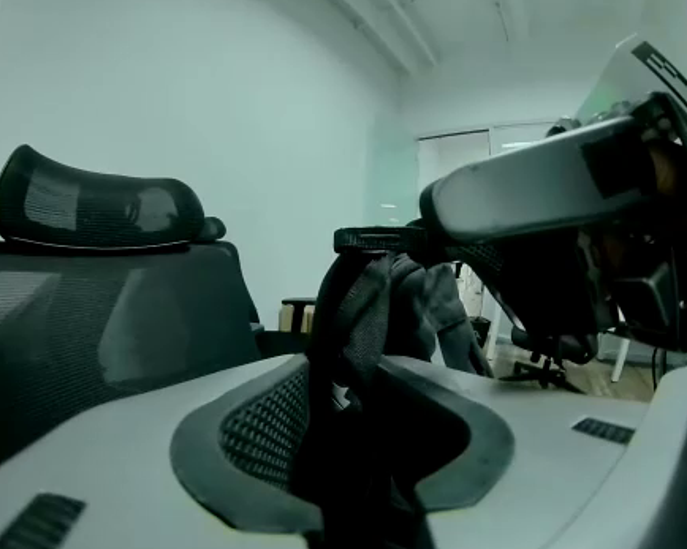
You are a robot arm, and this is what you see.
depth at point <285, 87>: 150.2 cm
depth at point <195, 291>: 34.9 cm
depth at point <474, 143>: 257.1 cm
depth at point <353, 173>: 227.7 cm
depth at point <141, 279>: 28.1 cm
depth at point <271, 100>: 144.2 cm
